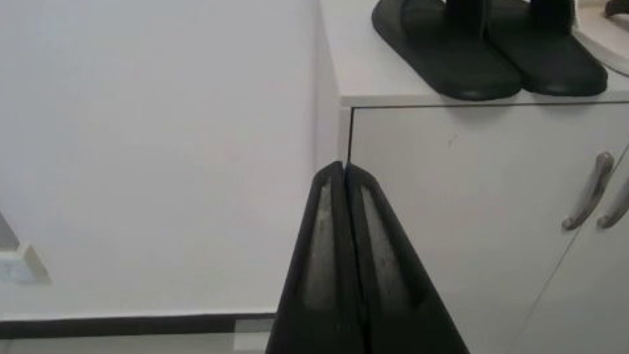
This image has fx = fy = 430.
So how far away from us is the spot at pixel (x=164, y=32) in this picture in cm? Tell me briefly.
Approximately 60.5 cm.

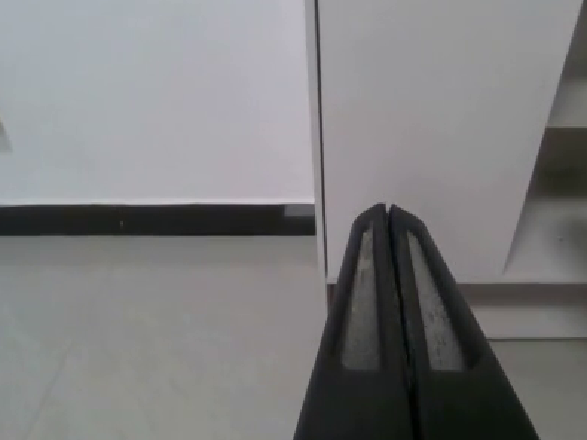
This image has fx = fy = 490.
So how far away from us is the spot at pixel (x=250, y=296) in this picture in cm? Tell me briefly.
Approximately 88.8 cm.

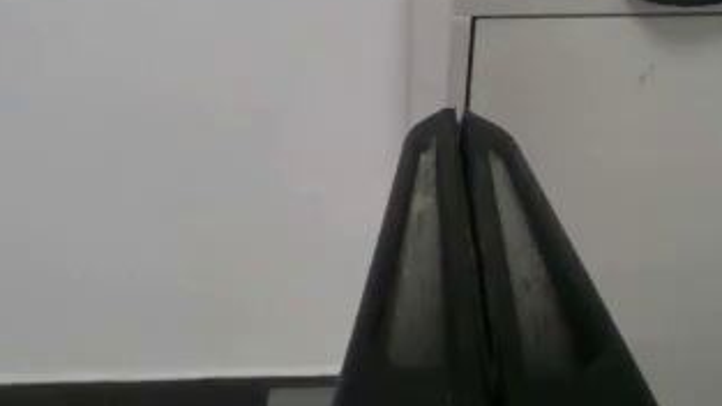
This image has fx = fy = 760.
So how far away from us is the spot at pixel (x=640, y=47) in this picture in cm? Tell me briefly.
Approximately 36.1 cm.

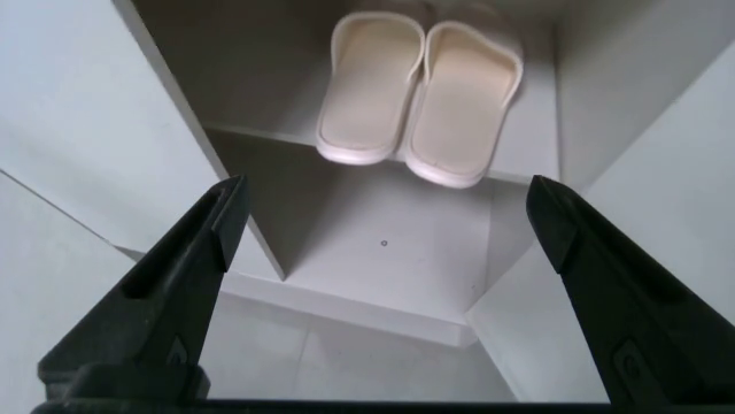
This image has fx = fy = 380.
So how far away from us is the spot at pixel (x=625, y=289) in this picture in cm? Tell me briefly.
Approximately 8.4 cm.

